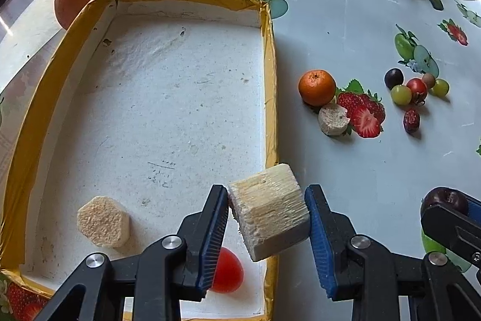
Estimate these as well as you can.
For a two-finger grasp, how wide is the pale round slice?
29 mm
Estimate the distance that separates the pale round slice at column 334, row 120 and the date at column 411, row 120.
100 mm
